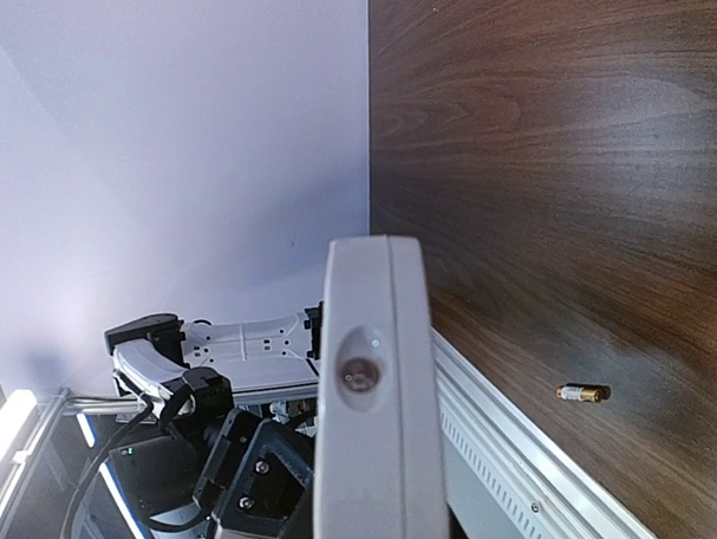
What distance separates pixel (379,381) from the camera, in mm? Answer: 66 mm
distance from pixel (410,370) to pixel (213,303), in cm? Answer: 77.5 cm
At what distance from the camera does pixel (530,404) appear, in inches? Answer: 12.8 in
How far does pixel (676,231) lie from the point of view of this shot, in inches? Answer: 7.0 in
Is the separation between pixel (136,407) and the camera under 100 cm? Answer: yes
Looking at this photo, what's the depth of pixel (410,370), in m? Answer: 0.067 m
